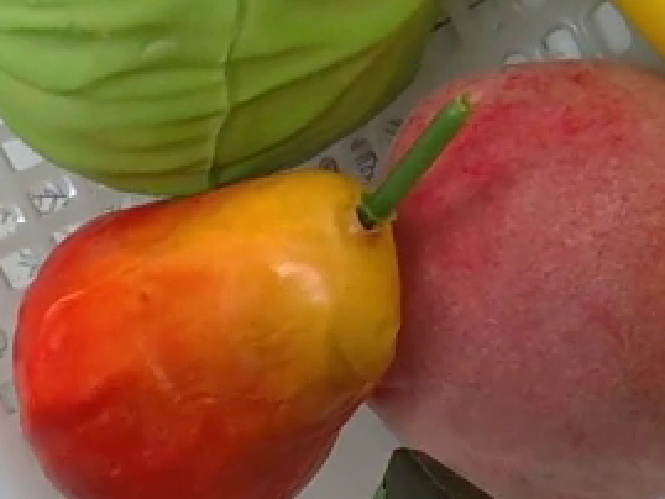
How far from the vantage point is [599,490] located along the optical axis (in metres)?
0.160

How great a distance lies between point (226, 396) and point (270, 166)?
1.73 inches

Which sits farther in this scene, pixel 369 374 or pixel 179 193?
pixel 179 193

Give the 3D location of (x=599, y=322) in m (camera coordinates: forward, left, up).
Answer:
(0.146, -0.038, -0.011)

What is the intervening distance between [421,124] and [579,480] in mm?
62

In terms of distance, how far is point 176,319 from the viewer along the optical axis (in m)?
0.141

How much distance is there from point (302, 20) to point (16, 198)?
8.0 cm

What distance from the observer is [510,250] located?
0.148 m

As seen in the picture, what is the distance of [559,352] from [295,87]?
55mm

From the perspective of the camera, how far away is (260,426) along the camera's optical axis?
0.140 m

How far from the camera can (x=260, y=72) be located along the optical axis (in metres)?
0.142

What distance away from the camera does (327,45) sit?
0.145m

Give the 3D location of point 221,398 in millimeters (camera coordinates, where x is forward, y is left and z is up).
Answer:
(139, 16, -22)

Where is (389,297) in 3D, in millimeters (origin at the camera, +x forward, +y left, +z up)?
(140, -8, -7)

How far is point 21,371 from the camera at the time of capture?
0.155 meters

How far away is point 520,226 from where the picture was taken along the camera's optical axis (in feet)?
0.483

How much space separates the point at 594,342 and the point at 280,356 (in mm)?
46

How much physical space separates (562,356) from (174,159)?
0.065 meters

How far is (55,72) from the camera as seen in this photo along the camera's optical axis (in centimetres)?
13.8

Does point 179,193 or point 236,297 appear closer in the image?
point 236,297
